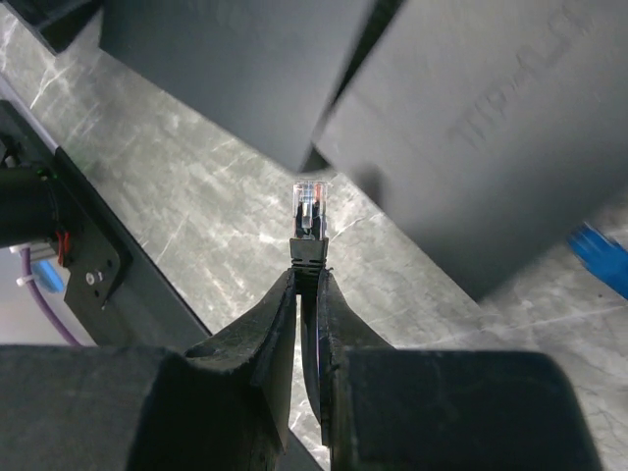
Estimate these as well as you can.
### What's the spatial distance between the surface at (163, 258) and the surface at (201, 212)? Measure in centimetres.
5.9 cm.

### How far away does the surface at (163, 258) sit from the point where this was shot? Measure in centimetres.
28.4 cm.

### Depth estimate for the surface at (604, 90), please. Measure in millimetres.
119 mm.

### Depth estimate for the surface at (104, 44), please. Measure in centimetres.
22.8 cm.

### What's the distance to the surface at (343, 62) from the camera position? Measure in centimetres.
15.6 cm.

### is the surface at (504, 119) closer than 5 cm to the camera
No.

